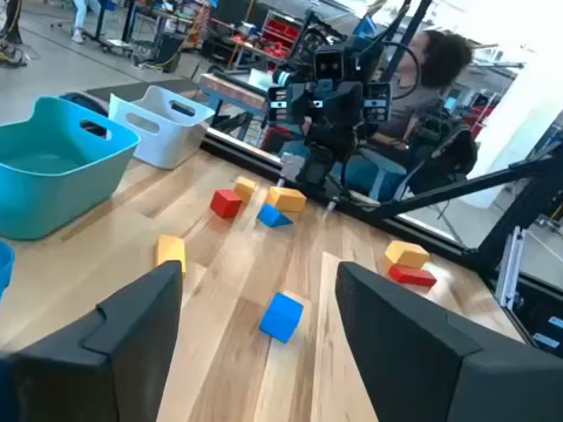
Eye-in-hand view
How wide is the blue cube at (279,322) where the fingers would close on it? 30 mm
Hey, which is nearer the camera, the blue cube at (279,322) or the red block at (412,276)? the blue cube
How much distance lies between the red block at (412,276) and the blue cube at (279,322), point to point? 317 mm
